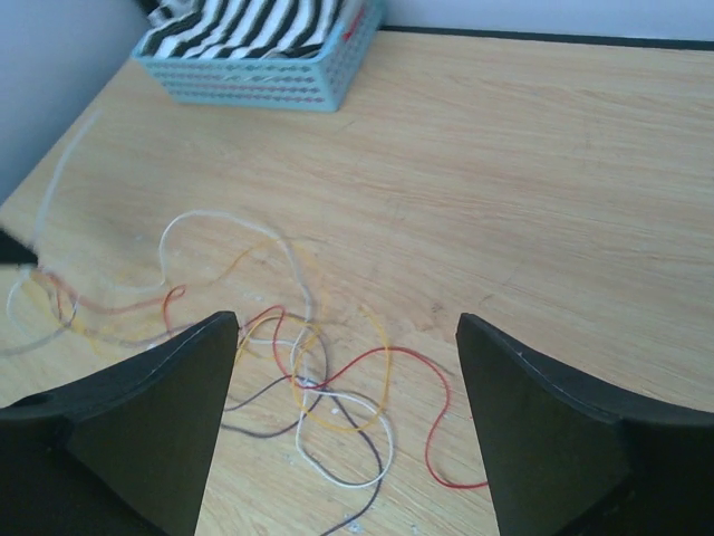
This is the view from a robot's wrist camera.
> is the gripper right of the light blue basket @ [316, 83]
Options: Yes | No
Yes
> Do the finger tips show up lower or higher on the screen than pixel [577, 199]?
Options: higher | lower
lower
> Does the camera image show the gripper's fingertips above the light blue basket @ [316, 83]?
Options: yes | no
no
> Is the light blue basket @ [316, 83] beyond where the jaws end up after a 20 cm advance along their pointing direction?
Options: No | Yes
Yes
